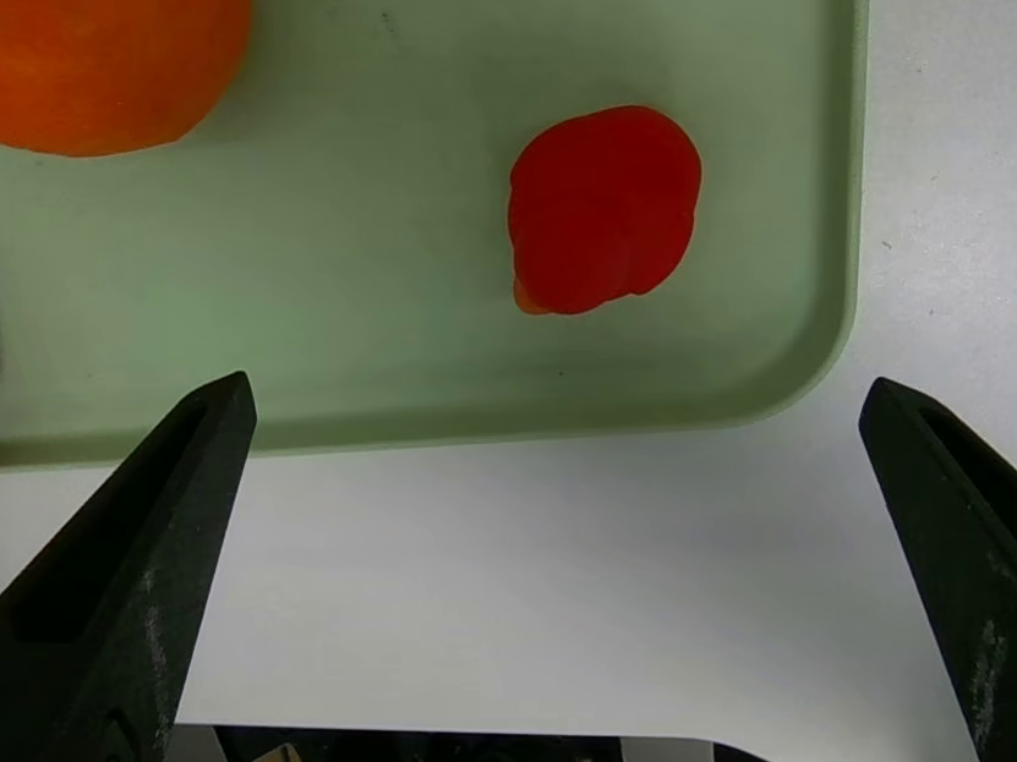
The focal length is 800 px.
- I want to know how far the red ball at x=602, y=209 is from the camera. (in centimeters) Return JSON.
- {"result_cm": 18.2}
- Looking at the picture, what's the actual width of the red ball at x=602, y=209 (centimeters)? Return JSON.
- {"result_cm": 4.5}
